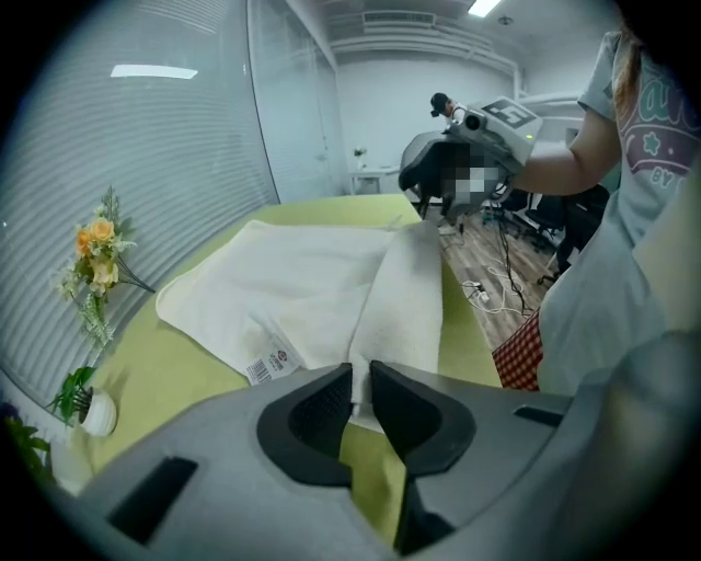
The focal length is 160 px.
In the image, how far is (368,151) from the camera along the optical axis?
7.084 feet

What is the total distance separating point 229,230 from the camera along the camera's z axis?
46.2cm

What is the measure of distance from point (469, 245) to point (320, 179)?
5.700 ft

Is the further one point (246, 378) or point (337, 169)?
point (337, 169)

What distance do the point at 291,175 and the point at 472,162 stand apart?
3.315ft

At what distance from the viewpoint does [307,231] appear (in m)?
0.311

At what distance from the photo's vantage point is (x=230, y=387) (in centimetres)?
11.1

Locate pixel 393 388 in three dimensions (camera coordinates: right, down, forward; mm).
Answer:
(20, 58, 79)

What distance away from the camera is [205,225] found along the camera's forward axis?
40.3 cm

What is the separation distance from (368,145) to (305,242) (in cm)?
270.6

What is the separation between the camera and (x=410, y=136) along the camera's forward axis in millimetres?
1961

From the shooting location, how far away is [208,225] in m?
0.415

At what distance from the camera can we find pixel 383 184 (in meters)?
2.351

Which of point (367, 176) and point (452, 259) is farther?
point (367, 176)

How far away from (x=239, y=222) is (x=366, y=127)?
257.0 cm

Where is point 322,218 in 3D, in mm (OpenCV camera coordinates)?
(-87, -161, 411)

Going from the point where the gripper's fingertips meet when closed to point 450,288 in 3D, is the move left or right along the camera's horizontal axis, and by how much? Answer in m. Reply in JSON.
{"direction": "right", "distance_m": 0.104}

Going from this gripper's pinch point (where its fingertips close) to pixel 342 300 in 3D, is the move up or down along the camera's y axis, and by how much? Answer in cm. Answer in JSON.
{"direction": "up", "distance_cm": 3.3}

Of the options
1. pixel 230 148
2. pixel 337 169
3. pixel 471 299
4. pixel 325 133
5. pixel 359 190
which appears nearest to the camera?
pixel 230 148

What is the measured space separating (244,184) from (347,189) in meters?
2.043

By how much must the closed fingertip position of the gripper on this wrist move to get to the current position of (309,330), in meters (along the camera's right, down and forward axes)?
(-0.052, -0.006, 0.040)

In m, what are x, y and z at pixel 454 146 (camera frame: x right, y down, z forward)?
(0.112, -0.154, 0.142)

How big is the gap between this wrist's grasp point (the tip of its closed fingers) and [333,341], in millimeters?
38

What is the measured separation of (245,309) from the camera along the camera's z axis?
175 millimetres

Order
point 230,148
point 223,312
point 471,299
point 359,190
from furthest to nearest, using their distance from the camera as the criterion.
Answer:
point 359,190
point 471,299
point 230,148
point 223,312

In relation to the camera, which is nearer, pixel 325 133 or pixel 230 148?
pixel 230 148

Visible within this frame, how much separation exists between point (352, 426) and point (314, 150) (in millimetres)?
1615
